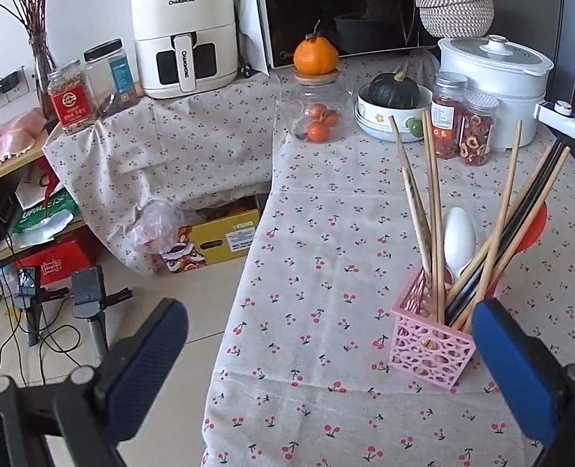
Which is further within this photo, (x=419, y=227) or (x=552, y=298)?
(x=552, y=298)

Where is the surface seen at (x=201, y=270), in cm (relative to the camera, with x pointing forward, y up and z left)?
(85.5, -9.6, 22.3)

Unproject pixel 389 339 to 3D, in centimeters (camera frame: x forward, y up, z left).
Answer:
(32.3, -11.0, -10.1)

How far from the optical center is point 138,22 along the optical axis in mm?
564

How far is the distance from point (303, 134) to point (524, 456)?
0.608 m

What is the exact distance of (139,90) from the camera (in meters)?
0.678

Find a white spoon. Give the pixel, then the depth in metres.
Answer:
(459, 240), 0.247 metres

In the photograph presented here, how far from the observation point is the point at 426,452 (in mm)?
226

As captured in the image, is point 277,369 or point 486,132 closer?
point 277,369

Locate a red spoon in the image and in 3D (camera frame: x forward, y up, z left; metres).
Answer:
[538, 220], at (0.208, 0.007, -0.191)

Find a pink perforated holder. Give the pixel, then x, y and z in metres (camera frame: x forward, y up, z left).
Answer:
(433, 346), at (0.240, -0.091, -0.112)

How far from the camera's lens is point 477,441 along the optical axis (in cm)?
21.9

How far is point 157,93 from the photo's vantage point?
2.156ft

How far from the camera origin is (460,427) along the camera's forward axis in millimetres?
236

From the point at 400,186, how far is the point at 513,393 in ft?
1.506

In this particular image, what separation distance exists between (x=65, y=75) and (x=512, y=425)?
0.906m

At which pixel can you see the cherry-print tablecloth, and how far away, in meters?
(343, 289), 0.379 meters

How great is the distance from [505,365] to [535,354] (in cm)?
1.1

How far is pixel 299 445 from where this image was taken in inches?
9.91

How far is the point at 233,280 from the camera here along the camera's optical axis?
0.820 meters

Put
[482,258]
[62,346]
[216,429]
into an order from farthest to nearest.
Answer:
1. [62,346]
2. [216,429]
3. [482,258]
